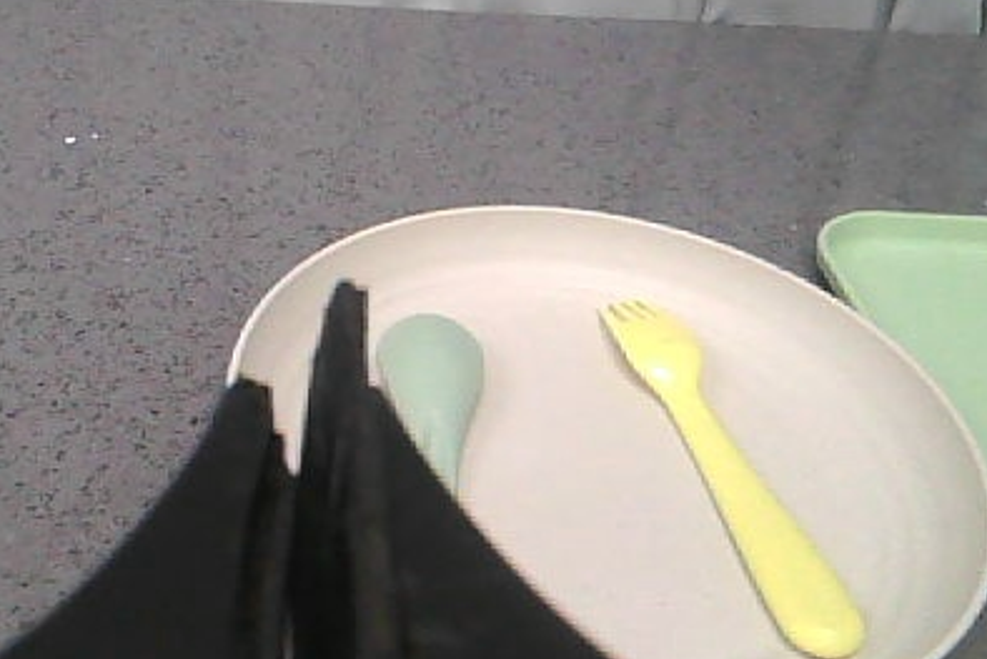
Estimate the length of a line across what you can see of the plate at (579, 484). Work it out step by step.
True size ≈ 22.6 cm
Edges: (341, 241), (963, 632)
Size in pixels = √((963 − 341)² + (632 − 241)²) = 735 px
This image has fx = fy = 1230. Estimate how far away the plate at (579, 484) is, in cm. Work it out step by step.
Depth = focal length × true size / size in pixels = 1230 × 22.6 / 735 = 37.8 cm
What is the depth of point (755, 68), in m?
0.681
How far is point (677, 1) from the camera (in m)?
0.733
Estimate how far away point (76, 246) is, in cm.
49.4
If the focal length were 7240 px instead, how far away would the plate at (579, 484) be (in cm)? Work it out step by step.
Depth = focal length × true size / size in pixels = 7240 × 22.6 / 735 = 222.6 cm
